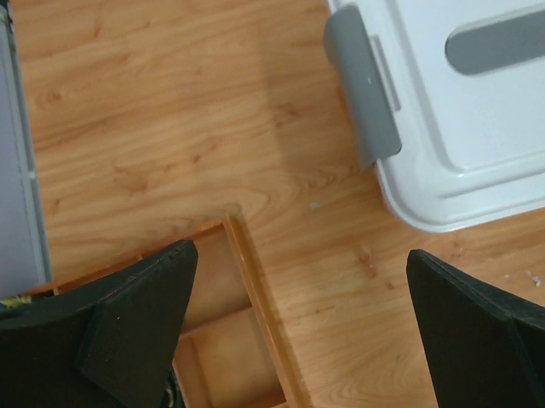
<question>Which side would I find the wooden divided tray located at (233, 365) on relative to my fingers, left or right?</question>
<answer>left</answer>
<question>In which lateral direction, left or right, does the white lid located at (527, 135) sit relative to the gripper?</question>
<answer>right</answer>
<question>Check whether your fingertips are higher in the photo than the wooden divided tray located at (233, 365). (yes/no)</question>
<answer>yes</answer>
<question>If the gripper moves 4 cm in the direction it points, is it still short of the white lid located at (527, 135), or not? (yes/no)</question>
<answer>yes</answer>
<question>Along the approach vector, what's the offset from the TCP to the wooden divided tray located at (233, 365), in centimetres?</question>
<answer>around 2.9 cm</answer>
